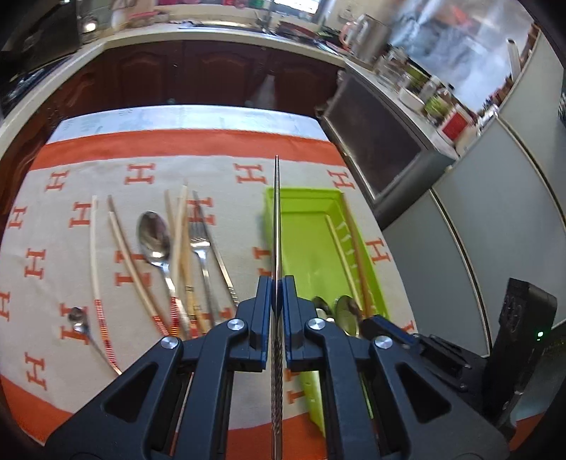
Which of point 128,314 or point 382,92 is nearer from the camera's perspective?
point 128,314

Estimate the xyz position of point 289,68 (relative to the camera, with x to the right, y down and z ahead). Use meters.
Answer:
(0.056, -0.684, 0.794)

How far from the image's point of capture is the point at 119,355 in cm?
15.0

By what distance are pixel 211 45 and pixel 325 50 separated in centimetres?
55.0

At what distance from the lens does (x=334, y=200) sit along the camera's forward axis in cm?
31.4

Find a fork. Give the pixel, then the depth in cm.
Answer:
(200,244), 24.8 cm

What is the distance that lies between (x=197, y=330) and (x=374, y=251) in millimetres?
280

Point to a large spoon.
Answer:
[154,237]

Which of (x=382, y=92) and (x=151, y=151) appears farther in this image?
(x=382, y=92)

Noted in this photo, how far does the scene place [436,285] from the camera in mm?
510

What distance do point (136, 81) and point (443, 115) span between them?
1255mm

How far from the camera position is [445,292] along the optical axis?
0.475 meters

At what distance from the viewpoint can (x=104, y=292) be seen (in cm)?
17.9

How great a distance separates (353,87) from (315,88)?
0.203 m

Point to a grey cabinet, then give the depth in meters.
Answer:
(382,142), 0.695 meters

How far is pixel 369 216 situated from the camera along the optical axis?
1.197ft

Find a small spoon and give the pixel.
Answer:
(76,318)

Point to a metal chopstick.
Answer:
(277, 219)

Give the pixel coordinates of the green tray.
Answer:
(311, 255)

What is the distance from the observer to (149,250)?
0.698ft

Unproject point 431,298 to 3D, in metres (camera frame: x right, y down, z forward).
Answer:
(0.479, 0.236, 0.522)

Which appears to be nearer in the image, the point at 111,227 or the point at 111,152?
the point at 111,227

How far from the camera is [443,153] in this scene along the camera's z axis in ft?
1.605
